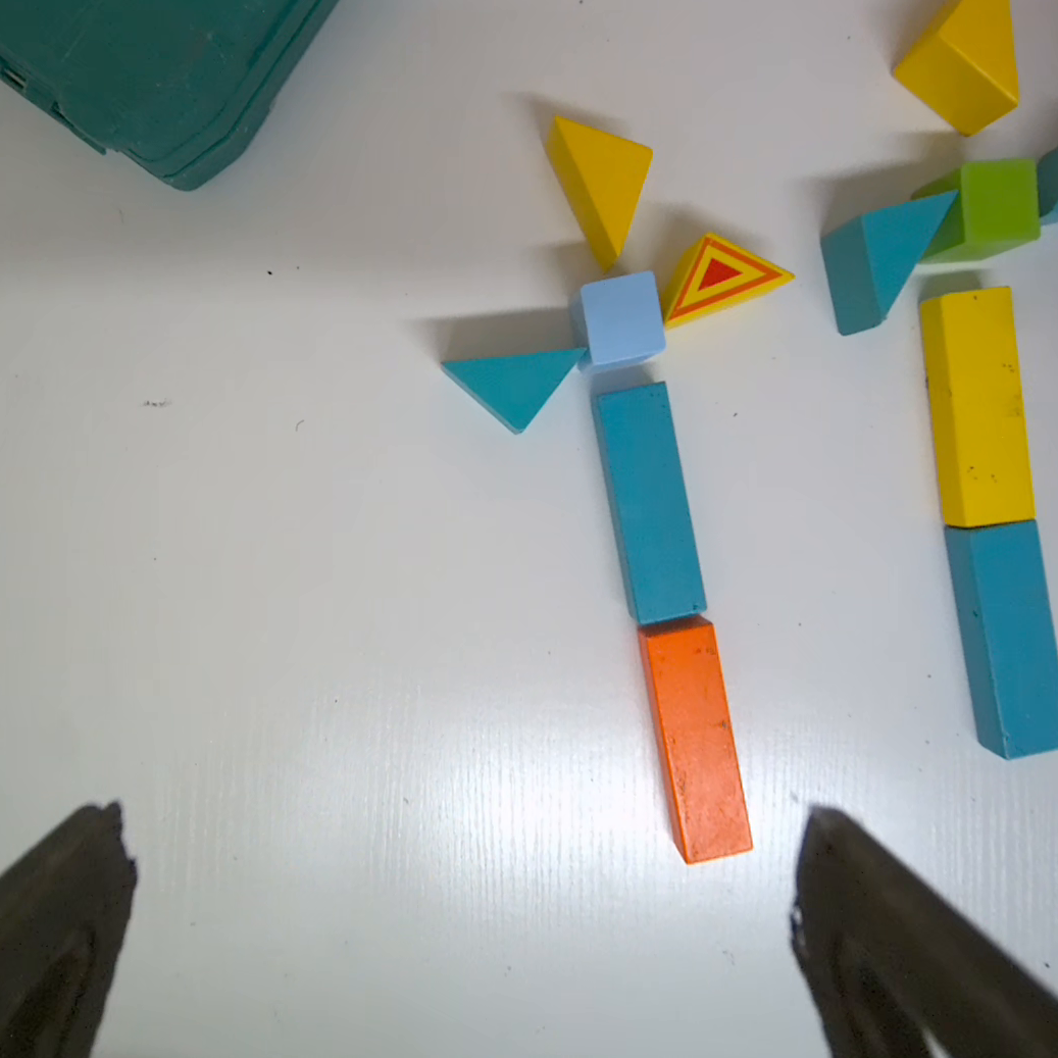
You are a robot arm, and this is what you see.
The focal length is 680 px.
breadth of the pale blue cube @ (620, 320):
3.3 cm
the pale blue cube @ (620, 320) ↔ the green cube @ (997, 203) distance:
15.2 cm
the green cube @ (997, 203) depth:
26.5 cm
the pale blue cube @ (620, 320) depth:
26.4 cm
